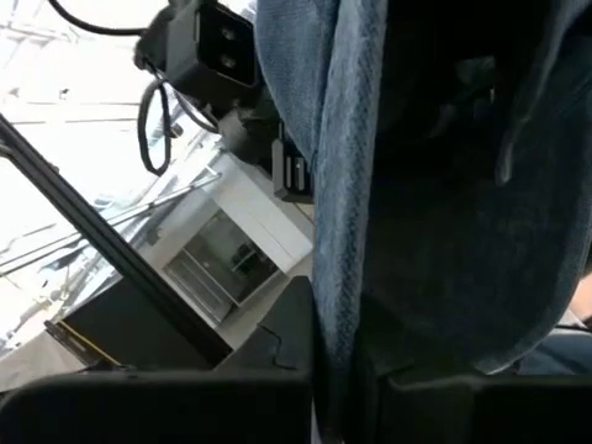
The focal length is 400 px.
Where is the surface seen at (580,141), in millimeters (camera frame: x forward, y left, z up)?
(141, -99, 28)

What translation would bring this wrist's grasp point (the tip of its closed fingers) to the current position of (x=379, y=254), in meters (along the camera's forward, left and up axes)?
(0.043, -0.026, 0.007)

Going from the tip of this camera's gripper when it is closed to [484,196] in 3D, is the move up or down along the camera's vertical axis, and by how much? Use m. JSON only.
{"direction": "up", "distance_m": 0.029}

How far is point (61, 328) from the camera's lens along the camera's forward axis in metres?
2.428

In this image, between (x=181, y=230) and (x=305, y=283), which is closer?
(x=305, y=283)

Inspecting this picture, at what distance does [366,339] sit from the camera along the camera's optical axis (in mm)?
69

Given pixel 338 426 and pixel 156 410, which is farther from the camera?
pixel 338 426

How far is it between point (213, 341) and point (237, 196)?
5.096 metres

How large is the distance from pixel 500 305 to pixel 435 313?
0.076ft

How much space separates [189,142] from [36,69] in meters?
2.457

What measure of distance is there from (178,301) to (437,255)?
571mm

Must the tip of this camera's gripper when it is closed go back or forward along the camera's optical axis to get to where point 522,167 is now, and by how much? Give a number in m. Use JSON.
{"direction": "forward", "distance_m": 0.041}

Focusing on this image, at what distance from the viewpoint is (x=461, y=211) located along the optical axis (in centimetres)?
15.6

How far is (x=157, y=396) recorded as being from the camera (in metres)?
0.033

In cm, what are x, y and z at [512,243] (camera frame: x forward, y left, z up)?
(15.0, -8.0, -0.8)

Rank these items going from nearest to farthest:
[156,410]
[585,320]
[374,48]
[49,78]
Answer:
1. [156,410]
2. [374,48]
3. [585,320]
4. [49,78]

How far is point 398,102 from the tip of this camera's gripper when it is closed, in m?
0.086

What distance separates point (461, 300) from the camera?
0.488ft

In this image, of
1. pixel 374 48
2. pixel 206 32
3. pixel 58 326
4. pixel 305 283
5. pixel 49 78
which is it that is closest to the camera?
pixel 374 48

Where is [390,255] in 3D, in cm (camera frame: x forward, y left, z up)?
(15.2, -3.6, -1.3)

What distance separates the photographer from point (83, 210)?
63.2cm

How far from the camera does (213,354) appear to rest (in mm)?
652

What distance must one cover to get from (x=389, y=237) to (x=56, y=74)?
358.5cm

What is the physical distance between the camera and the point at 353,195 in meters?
0.076

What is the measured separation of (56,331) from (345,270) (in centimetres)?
285.4

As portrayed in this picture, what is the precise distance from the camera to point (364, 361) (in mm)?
67

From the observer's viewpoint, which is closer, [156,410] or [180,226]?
[156,410]
